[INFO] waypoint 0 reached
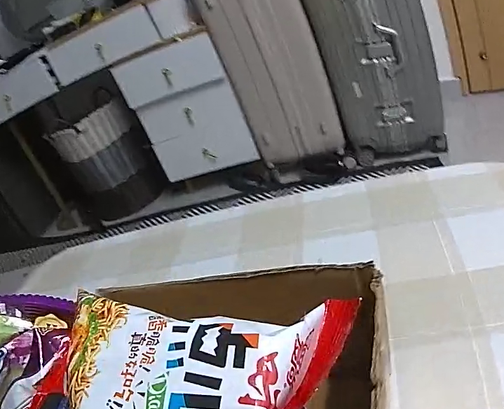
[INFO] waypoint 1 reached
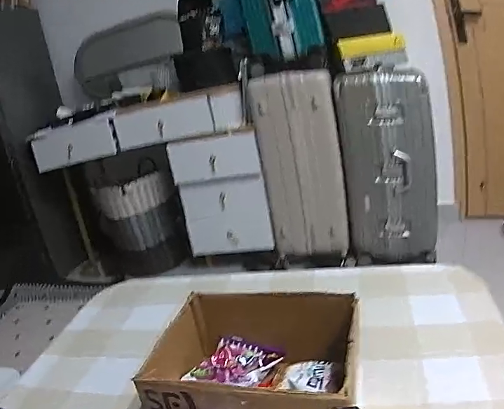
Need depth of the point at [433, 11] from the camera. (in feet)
6.3 ft
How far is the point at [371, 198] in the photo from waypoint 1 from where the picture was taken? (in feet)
6.0 ft
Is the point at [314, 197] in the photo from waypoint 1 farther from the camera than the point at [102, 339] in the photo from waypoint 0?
yes
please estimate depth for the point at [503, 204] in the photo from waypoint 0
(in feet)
1.4 ft
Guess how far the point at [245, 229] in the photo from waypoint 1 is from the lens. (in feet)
6.6 ft
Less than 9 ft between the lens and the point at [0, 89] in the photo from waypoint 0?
yes
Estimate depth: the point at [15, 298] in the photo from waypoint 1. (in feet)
7.0 ft
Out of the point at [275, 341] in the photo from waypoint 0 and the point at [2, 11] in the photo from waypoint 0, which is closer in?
the point at [275, 341] in the photo from waypoint 0
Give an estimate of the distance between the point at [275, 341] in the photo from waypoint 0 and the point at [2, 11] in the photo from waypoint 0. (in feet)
7.8 ft
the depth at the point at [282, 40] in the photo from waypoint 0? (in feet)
4.8 ft
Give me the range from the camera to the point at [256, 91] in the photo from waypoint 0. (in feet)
5.2 ft
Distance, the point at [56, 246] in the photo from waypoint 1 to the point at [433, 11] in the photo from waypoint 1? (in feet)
7.8 ft
